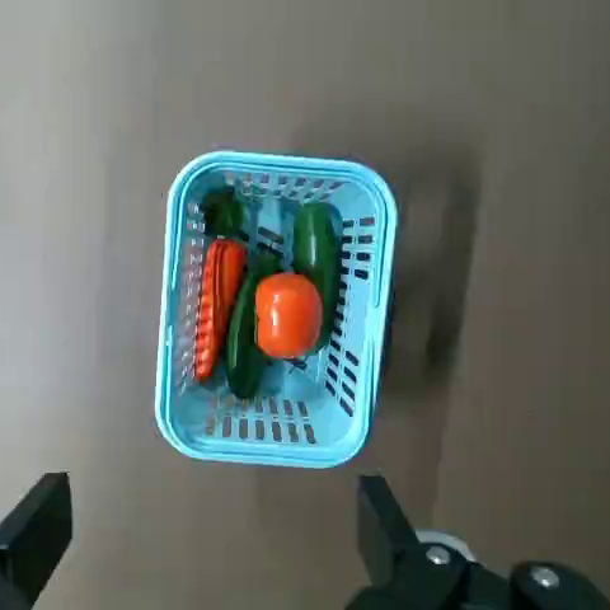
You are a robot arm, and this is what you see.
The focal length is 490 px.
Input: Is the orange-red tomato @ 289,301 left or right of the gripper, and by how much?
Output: 51 mm to the right
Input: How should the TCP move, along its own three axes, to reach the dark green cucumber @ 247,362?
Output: 10 mm to the right, 53 mm down, 390 mm forward
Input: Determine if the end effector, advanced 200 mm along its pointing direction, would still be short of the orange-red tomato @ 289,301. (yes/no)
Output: yes
